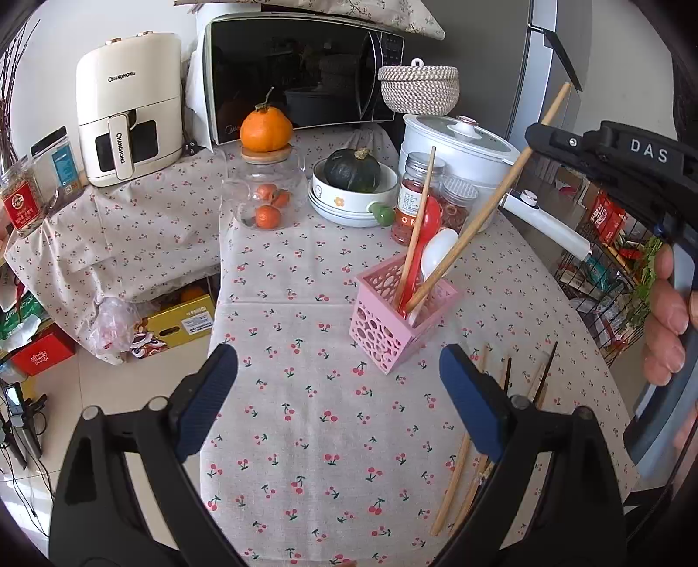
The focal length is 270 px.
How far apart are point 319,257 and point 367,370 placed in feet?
0.608

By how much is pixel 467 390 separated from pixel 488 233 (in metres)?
0.496

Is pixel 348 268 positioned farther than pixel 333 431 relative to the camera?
Yes

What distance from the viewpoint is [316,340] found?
0.299m

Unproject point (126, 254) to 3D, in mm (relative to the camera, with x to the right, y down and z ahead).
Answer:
(-424, -41, 417)

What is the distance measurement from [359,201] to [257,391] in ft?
0.982

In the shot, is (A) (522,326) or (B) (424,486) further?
(A) (522,326)

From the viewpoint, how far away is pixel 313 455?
0.684 feet

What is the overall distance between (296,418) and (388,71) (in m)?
0.555

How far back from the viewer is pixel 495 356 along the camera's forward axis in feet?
0.957

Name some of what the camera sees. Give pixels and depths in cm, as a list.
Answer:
- perforated pink plastic utensil basket (384,332): 24.2 cm
- chopsticks (458,476): 18.7 cm
- cherry-print tablecloth (306,393): 25.5 cm
- counter (306,436): 22.2 cm

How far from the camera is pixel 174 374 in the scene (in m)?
0.535

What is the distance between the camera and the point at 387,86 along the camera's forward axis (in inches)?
16.57

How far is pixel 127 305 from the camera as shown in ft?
1.358

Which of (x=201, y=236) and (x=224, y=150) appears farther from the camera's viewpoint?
(x=201, y=236)

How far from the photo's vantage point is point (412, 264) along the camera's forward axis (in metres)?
0.261

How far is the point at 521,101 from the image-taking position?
1.415ft

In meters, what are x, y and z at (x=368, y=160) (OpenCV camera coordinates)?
(0.053, -0.192, 0.423)
